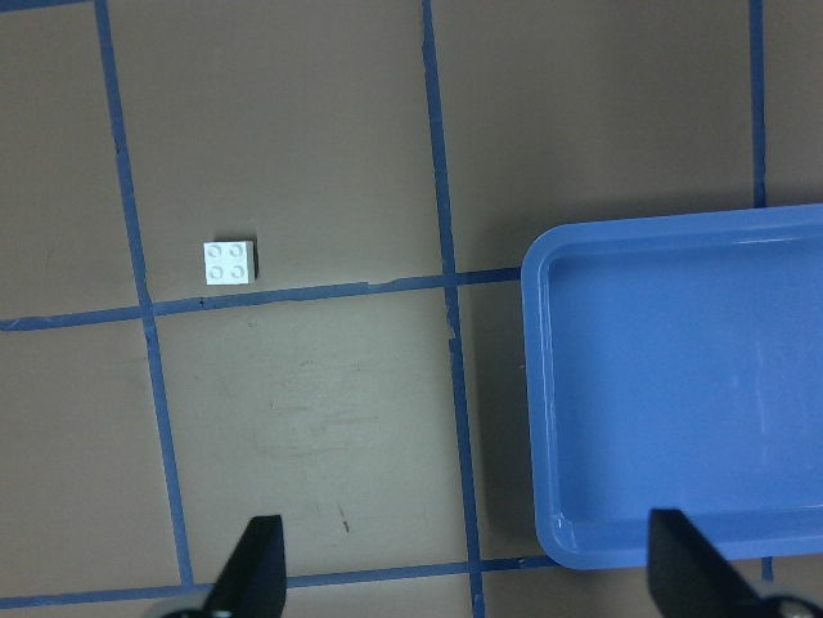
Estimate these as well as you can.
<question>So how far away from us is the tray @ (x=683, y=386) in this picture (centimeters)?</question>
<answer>It's 46.8 cm away.</answer>
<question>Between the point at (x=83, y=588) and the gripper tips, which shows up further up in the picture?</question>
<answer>In the picture, the gripper tips appear further up.</answer>
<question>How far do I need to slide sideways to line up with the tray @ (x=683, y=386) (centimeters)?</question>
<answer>My estimate is 19.6 cm to the right.</answer>
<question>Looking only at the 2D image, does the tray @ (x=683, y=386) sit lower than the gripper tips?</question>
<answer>No.</answer>
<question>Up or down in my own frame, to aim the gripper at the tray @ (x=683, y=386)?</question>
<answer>It's down.</answer>
